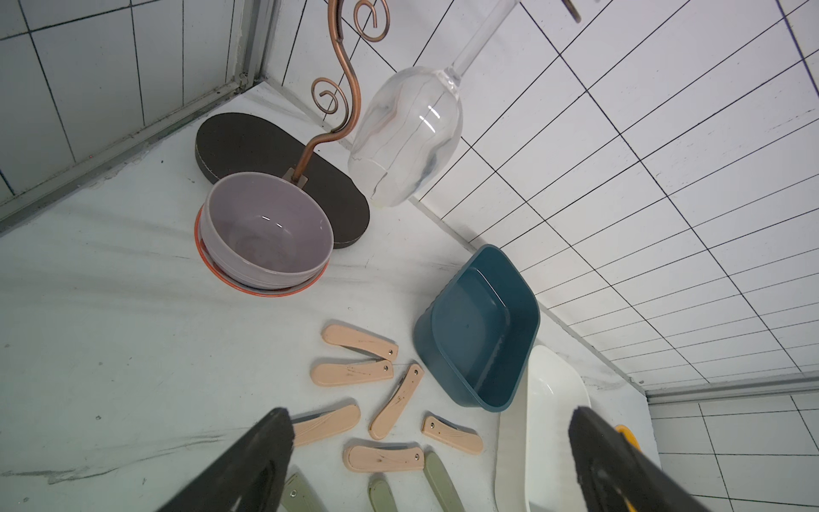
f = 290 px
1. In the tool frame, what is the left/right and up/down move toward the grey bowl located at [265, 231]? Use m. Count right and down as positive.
-0.169, 0.027
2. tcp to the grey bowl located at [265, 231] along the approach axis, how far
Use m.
0.224
